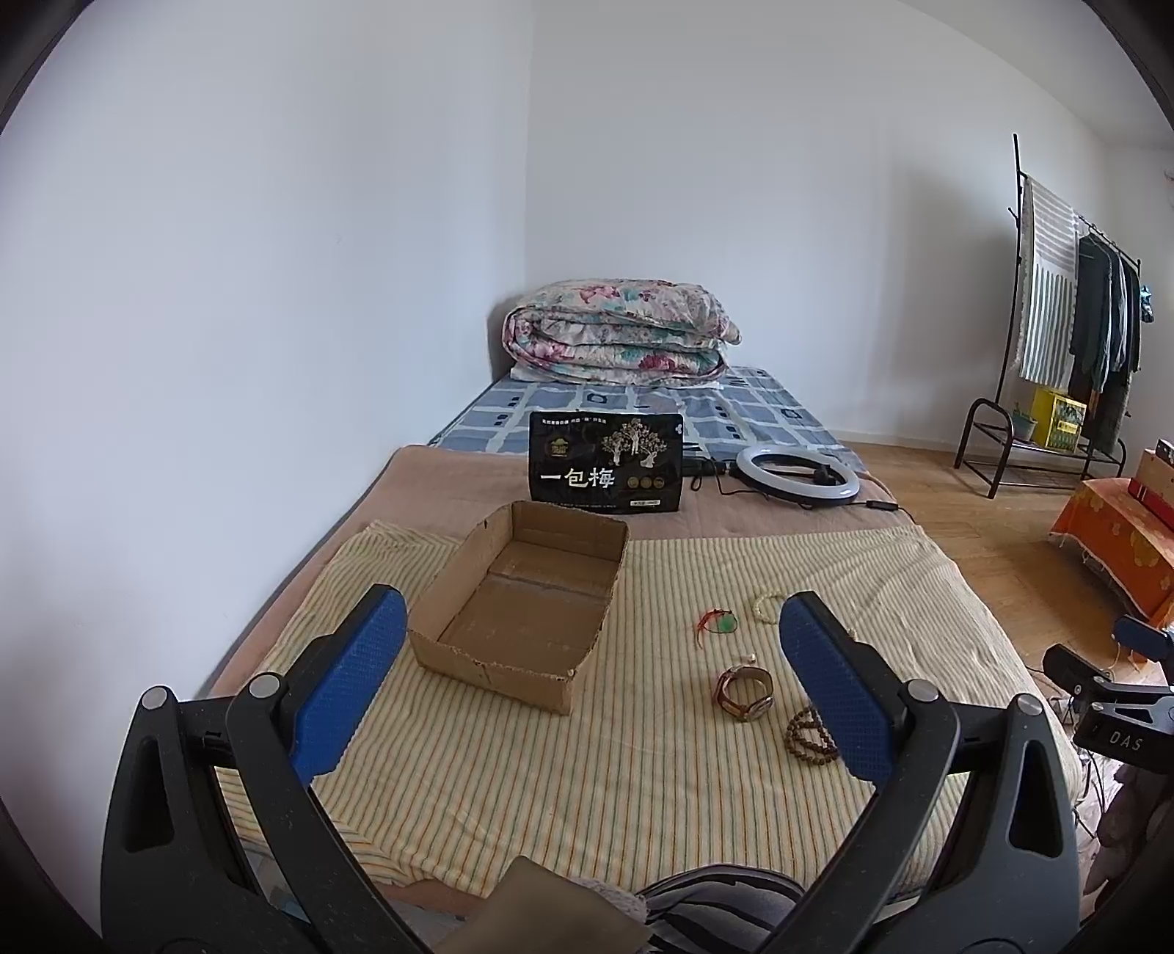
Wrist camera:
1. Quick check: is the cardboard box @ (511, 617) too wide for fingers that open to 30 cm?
No.
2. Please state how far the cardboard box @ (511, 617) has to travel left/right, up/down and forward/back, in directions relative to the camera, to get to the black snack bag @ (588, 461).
Right 8.5 cm, up 17.3 cm and forward 21.2 cm.
